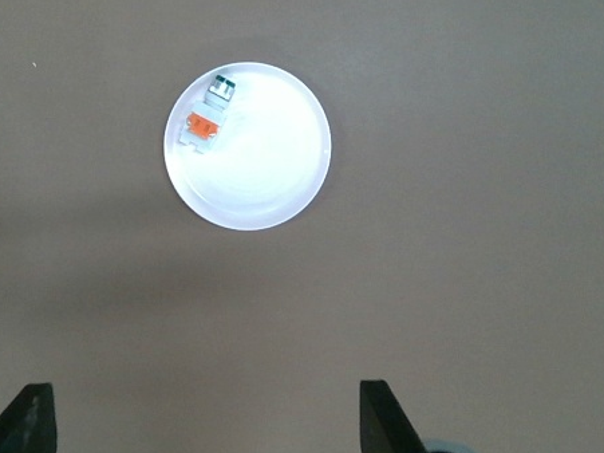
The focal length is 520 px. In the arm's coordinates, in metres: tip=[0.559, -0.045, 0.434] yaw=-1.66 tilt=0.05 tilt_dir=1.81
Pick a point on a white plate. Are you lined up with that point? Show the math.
White plate: at (263, 170)
Going straight down, the gripper lands at: (244, 205)
Offset right in the image ≈ 0.021 m
Offset up in the image ≈ 0.039 m
Image right, in the arm's axes = (cos(yaw), sin(yaw)) = (cos(-1.66), sin(-1.66)) = (-0.089, -0.996)
Image up, in the arm's axes = (-sin(yaw), cos(yaw)) = (0.996, -0.089)
Move = offset right × image right + offset up × image up = 0.021 × (-0.089, -0.996) + 0.039 × (0.996, -0.089) = (0.037, -0.024) m
New position = tip + move = (0.559, -0.045) + (0.037, -0.024) = (0.596, -0.069) m
Distance to move = √(0.037² + (-0.024)²) = 0.044 m
Lined up (within 0.02 m)? 0.044 ≥ 0.02, so no
